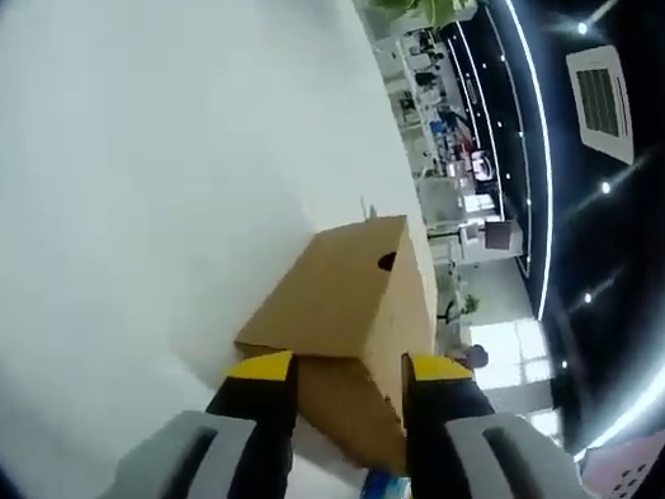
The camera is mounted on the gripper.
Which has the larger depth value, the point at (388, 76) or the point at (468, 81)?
the point at (468, 81)
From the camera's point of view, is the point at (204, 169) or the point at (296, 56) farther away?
The point at (296, 56), I'd say.
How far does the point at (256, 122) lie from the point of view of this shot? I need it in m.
About 0.206 meters.
